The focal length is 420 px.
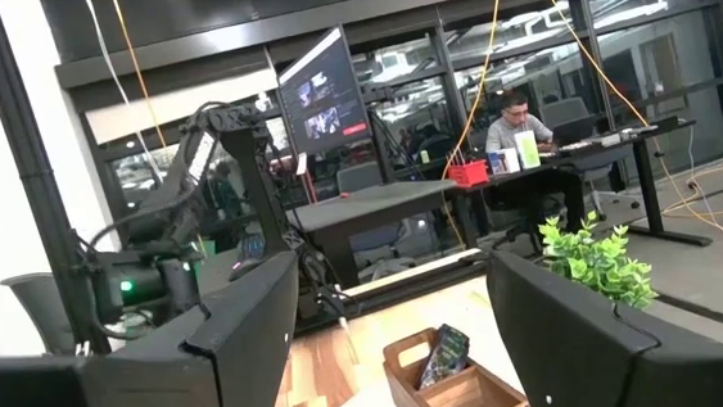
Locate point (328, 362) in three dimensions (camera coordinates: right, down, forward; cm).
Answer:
(-4.9, 23.6, 62.5)

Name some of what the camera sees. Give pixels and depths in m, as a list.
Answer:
- small green potted plant (597, 262): 0.363 m

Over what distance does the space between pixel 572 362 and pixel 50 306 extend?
2328mm

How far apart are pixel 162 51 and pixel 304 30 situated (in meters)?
1.117

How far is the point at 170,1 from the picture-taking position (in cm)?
320.0

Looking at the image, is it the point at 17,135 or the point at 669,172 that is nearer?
the point at 17,135

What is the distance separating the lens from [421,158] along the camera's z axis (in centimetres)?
362.3

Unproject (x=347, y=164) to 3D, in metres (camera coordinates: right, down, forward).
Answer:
(-0.114, -0.316, 3.428)

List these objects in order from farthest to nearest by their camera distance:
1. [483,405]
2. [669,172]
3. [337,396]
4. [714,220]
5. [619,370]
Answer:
[669,172] → [714,220] → [337,396] → [483,405] → [619,370]

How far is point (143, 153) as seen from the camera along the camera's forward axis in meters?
3.371

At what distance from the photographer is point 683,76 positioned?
396.4cm

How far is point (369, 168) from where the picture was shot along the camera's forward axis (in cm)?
343.9

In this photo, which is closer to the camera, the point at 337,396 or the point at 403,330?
the point at 337,396

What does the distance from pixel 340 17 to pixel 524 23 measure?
1689 millimetres

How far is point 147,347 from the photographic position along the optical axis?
0.061 meters

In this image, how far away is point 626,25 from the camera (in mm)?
3885

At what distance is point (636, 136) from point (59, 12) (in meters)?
4.139

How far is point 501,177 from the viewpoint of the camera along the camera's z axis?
7.714ft
